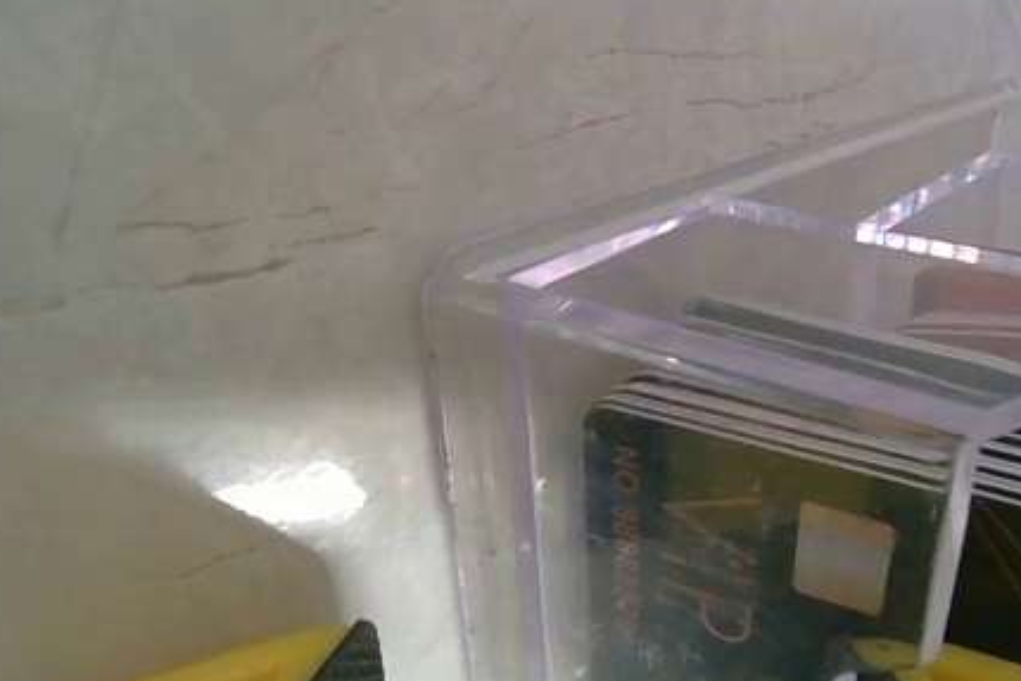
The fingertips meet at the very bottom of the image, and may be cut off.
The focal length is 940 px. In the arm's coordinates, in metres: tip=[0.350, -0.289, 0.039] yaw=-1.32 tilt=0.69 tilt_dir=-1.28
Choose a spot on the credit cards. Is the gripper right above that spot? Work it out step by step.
Credit cards: at (730, 632)
Where the gripper would land: (494, 577)
Error right in the image ≈ 0.009 m
Error up in the image ≈ 0.005 m (as if seen from straight overhead; perspective puts the point's pixel below the landing spot)
Image right, in the arm's axes = (cos(yaw), sin(yaw)) = (cos(-1.32), sin(-1.32)) = (0.248, -0.969)
Image up, in the arm's axes = (-sin(yaw), cos(yaw)) = (0.969, 0.248)
Move = error right × image right + error up × image up = 0.009 × (0.248, -0.969) + 0.005 × (0.969, 0.248) = (0.007, -0.007) m
New position = tip + move = (0.350, -0.289) + (0.007, -0.007) = (0.357, -0.296) m
Length of the move = √(0.007² + (-0.007)²) = 0.010 m
Lined up (within 0.02 m)? 0.010 < 0.02, so yes
